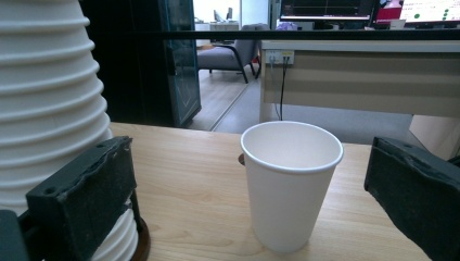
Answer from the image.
How long is the single cup physically?
Answer:
Approx. 0.12 meters.
how wide would u say the single cup is
Answer:
Approx. 0.07 meters.
Distance from camera: which is greater, the chair or the single cup?
Answer:
The chair.
